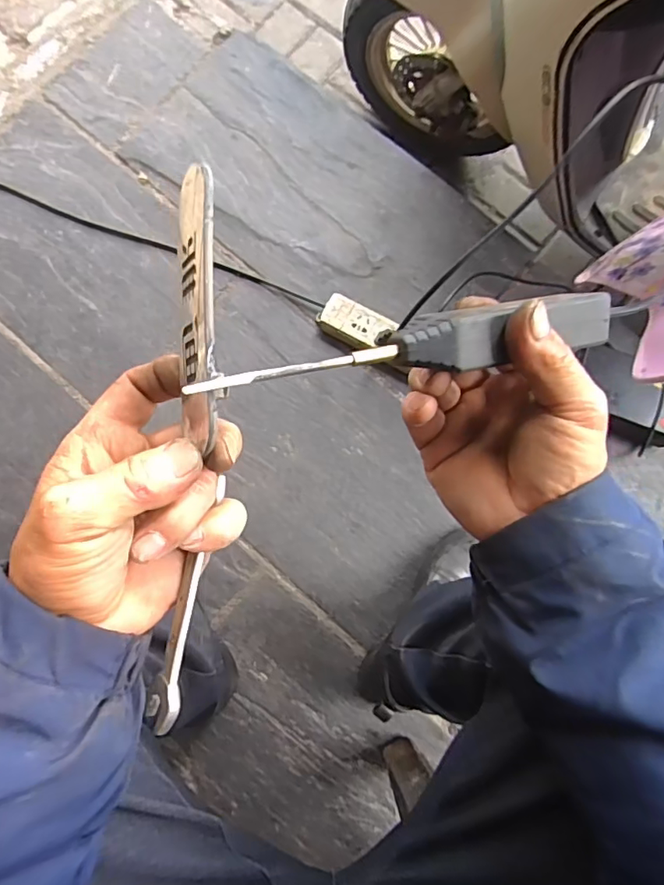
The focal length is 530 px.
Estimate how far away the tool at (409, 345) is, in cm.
23.5
